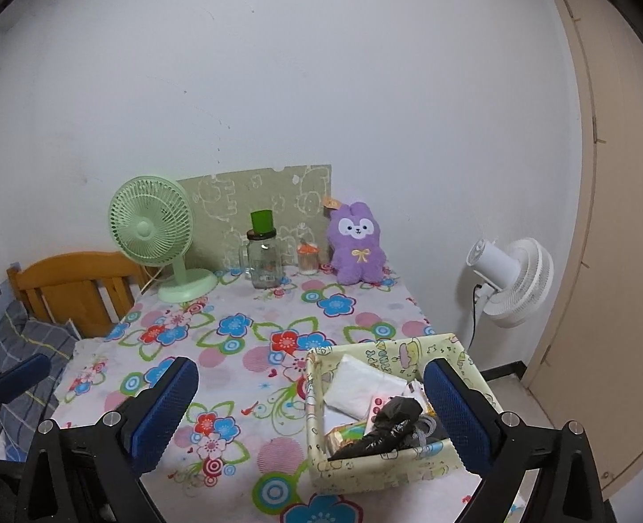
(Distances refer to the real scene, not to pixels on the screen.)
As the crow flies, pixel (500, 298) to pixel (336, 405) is 25 inches.
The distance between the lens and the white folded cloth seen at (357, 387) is 11 inches.
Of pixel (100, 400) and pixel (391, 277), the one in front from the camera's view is pixel (100, 400).
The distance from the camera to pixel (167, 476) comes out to 8 inches.
